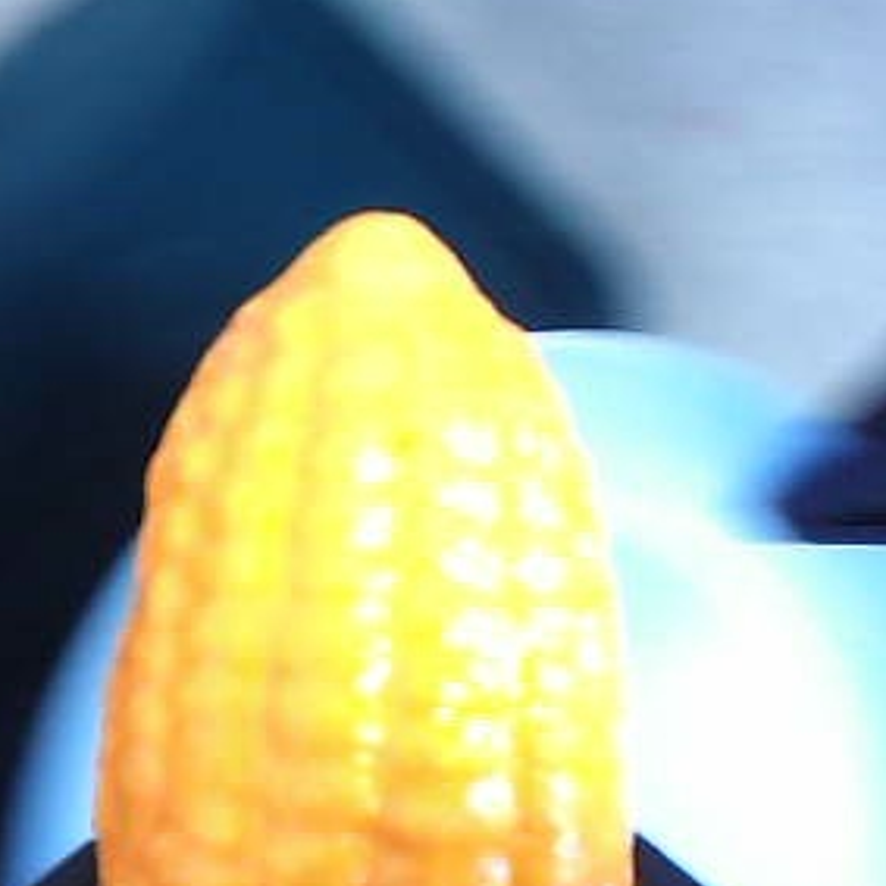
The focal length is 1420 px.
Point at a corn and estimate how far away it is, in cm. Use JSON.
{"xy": [370, 815], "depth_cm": 8.6}
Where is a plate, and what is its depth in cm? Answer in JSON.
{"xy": [840, 784], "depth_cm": 36.5}
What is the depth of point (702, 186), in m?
0.418
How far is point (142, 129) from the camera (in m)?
0.352
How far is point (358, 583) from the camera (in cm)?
9.0
